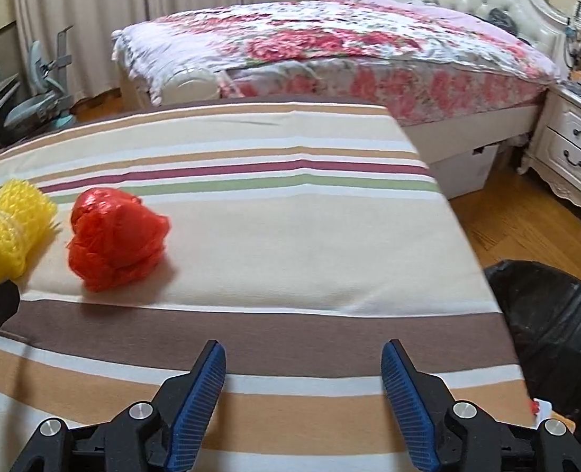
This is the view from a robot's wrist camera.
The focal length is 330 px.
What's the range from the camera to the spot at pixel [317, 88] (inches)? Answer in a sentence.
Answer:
The spot at pixel [317, 88] appears at a camera distance of 23.0 inches.
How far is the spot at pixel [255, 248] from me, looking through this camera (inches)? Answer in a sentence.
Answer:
The estimated depth of the spot at pixel [255, 248] from the camera is 6.7 inches.
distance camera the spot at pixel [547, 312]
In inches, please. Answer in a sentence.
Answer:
In this image, the depth of the spot at pixel [547, 312] is roughly 9.7 inches.
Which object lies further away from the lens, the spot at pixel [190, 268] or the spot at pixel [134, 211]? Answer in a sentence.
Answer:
Comparing the spot at pixel [134, 211] and the spot at pixel [190, 268], the more distant object is the spot at pixel [190, 268].
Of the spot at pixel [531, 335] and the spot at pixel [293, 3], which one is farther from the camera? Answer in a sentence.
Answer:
Of the spot at pixel [293, 3] and the spot at pixel [531, 335], the camera is farther from the spot at pixel [293, 3].
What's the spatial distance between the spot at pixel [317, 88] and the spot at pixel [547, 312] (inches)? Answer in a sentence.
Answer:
Measured point to point, the spot at pixel [317, 88] and the spot at pixel [547, 312] are 21.1 inches apart.
